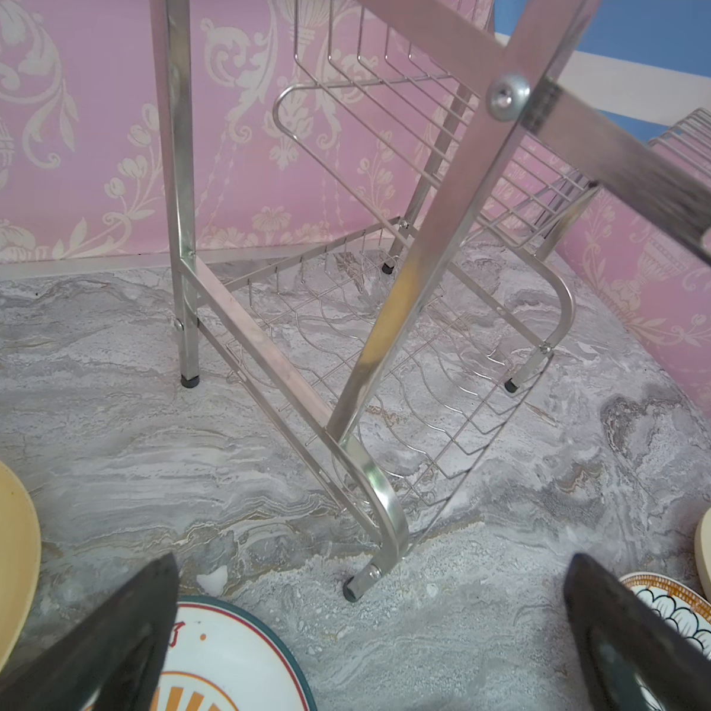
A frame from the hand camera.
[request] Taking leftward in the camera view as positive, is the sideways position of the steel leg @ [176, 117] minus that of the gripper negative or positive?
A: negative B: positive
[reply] B
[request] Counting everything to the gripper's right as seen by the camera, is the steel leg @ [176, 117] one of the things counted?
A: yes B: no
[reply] B
